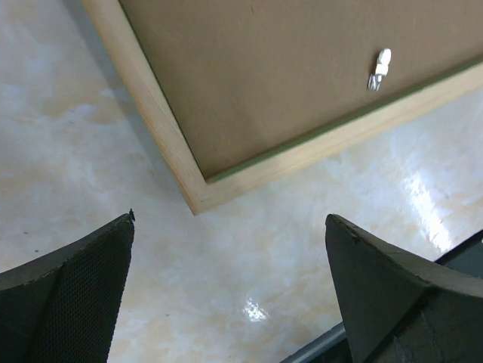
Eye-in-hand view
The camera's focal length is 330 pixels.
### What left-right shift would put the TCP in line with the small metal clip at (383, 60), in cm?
Right by 9.2 centimetres

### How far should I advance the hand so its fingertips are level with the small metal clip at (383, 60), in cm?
9.9 centimetres

